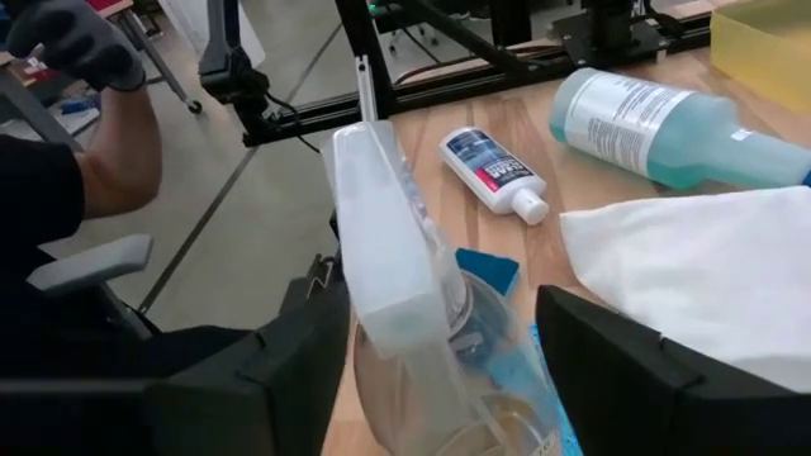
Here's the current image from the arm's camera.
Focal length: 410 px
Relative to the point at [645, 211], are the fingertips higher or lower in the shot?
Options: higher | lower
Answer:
lower
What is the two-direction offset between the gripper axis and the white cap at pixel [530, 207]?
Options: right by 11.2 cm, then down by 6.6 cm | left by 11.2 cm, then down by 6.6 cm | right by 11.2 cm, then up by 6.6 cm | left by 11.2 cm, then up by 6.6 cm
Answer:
right by 11.2 cm, then down by 6.6 cm
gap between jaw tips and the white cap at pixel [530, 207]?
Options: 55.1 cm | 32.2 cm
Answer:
32.2 cm
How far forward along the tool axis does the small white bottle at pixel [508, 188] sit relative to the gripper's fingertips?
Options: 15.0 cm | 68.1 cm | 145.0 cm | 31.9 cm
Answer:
31.9 cm
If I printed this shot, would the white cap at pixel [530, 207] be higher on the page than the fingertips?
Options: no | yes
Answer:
yes
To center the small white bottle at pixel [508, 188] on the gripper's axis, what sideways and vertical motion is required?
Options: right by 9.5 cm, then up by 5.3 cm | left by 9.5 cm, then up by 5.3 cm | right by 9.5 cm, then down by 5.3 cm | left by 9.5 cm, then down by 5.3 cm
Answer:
right by 9.5 cm, then down by 5.3 cm
